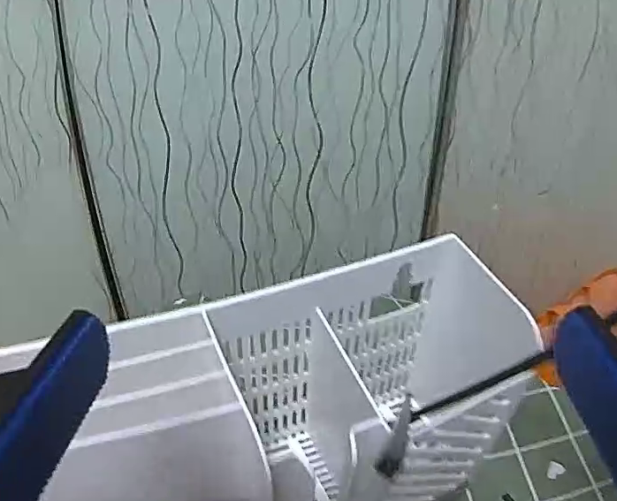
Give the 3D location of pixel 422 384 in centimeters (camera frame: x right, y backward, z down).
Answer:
(7.1, -33.6, 8.7)

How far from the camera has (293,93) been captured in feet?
1.999

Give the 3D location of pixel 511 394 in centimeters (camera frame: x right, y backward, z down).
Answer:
(9.5, -24.1, 7.1)

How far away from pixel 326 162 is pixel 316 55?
0.467 feet

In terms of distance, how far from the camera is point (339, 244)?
2.496 feet

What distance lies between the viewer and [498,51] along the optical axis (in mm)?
591

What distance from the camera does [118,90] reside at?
0.577m

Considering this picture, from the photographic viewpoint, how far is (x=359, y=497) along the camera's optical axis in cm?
25.2

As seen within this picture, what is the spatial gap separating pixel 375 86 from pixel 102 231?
404 mm

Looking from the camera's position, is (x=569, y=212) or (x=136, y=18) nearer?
(x=136, y=18)

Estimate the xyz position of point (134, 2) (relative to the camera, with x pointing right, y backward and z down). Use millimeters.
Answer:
(-190, -517, -259)

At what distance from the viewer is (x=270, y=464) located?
205 millimetres

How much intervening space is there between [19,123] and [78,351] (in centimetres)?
59.4

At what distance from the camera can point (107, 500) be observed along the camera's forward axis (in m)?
0.205

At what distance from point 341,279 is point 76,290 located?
2.003 ft

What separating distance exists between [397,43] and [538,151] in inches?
10.29

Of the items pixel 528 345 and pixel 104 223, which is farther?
pixel 104 223

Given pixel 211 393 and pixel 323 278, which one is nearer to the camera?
pixel 211 393

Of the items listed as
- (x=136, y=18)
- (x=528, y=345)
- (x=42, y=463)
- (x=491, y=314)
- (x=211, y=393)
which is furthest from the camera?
(x=136, y=18)

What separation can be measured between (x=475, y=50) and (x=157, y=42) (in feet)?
1.204

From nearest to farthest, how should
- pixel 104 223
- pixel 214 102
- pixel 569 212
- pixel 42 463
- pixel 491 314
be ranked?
pixel 42 463 → pixel 491 314 → pixel 214 102 → pixel 104 223 → pixel 569 212

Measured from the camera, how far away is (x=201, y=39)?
55.5 cm

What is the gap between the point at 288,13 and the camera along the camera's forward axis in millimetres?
549
